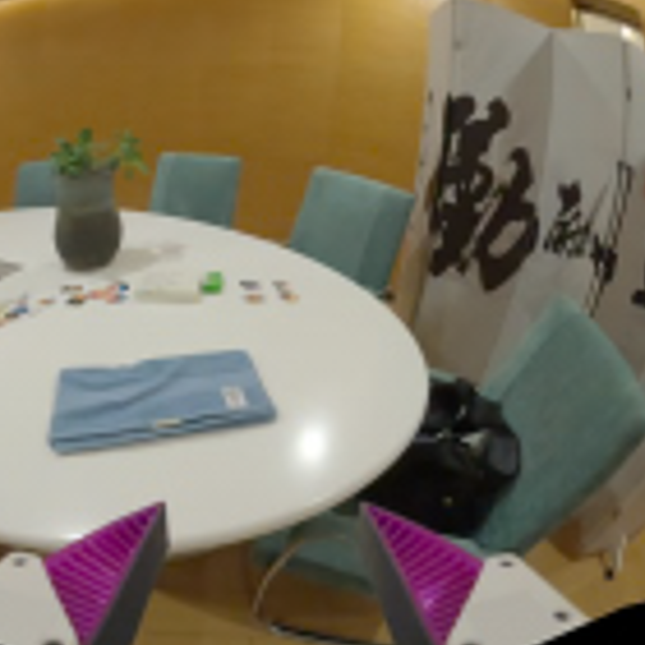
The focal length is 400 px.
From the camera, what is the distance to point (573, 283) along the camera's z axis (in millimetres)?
1255

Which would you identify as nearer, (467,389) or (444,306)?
(467,389)

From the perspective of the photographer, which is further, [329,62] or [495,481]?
[329,62]

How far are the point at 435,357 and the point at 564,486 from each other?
4.034 feet

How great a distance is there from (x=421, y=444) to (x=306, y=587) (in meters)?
0.713

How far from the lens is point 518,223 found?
1476 mm

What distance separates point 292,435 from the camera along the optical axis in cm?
57.1

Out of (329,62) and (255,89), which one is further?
(255,89)

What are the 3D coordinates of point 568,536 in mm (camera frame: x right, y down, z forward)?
(1100, 860, 1285)

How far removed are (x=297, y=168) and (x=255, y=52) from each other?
99.7 centimetres

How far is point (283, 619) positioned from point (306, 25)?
338.8 cm

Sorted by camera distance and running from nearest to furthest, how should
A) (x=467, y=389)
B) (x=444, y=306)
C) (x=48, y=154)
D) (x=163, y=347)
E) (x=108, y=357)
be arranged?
(x=108, y=357)
(x=163, y=347)
(x=467, y=389)
(x=444, y=306)
(x=48, y=154)

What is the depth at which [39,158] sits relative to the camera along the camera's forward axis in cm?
266.8

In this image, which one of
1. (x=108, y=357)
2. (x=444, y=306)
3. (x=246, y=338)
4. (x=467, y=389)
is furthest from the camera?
(x=444, y=306)

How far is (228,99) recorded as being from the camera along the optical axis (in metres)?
2.696

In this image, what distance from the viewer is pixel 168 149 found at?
2.857 metres

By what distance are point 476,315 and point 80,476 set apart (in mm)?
1619

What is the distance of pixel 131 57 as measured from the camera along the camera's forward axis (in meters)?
2.452

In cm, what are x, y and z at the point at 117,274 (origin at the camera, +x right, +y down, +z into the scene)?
(-54.5, -14.1, 98.3)

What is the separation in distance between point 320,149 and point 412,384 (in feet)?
8.112

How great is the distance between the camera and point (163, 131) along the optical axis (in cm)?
278.8

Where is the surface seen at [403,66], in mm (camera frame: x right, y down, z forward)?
(618, -1777, 2342)

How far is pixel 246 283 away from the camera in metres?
1.014
